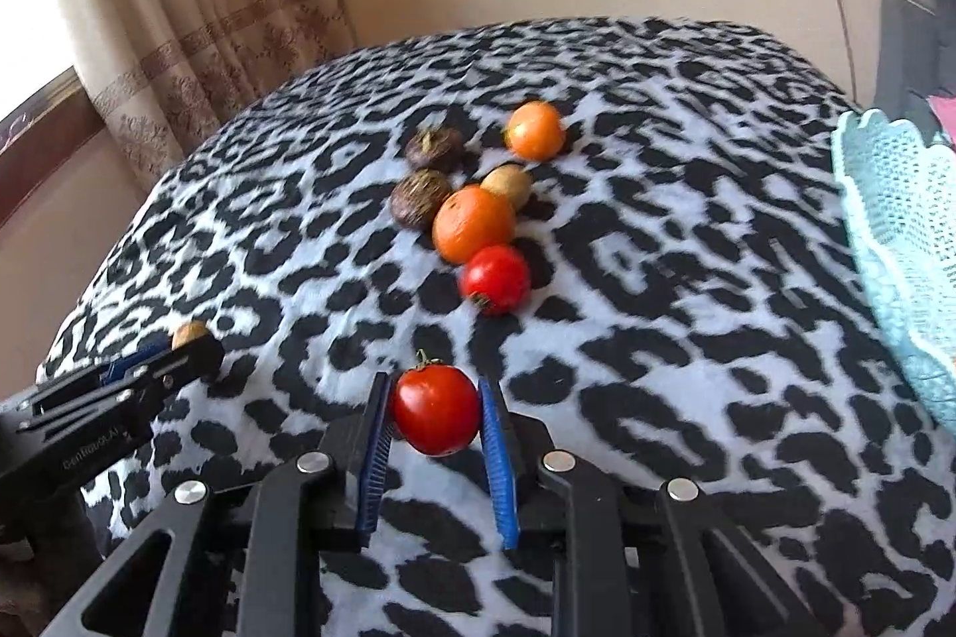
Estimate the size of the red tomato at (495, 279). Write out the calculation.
Physical span ≈ 2.9 cm
Edges: (475, 304), (519, 253)
Apparent span = √((519 − 475)² + (304 − 253)²) = 67 px
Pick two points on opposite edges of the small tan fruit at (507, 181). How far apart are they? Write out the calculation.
Physical span ≈ 2.4 cm
Edges: (492, 171), (529, 196)
Apparent span = √((529 − 492)² + (196 − 171)²) = 45 px
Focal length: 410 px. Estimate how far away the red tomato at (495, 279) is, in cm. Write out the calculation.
Depth = focal length × physical span / apparent span = 410 × 2.9 / 67 = 17.7 cm
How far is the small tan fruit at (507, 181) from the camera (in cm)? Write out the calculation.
Depth = focal length × physical span / apparent span = 410 × 2.4 / 45 = 21.9 cm
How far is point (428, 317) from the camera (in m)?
0.188
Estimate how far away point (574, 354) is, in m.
0.155
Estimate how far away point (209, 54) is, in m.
0.652
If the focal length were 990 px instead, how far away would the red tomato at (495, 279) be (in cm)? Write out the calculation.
Depth = focal length × physical span / apparent span = 990 × 2.9 / 67 = 42.9 cm
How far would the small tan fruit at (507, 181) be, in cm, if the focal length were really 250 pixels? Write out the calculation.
Depth = focal length × physical span / apparent span = 250 × 2.4 / 45 = 13.3 cm
